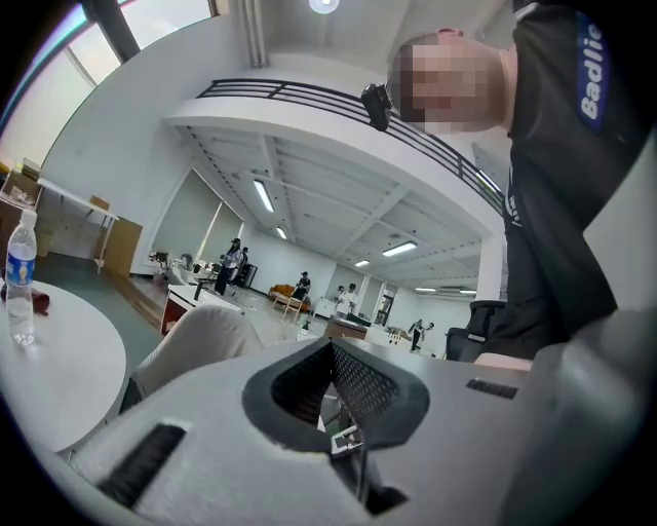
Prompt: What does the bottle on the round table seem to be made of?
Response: It seems to be made of clear plastic.

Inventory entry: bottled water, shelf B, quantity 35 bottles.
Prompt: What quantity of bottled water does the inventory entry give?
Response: The entry gives a quantity of 35 bottles.

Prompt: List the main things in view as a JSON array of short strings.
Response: ["water bottle", "round white table", "light-coloured chair", "person in a black top", "balcony with black railing", "ceiling lights", "black mesh-textured gripper part"]

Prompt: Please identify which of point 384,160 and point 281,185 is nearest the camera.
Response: Point 384,160.

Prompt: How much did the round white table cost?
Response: Can't tell from the photo.

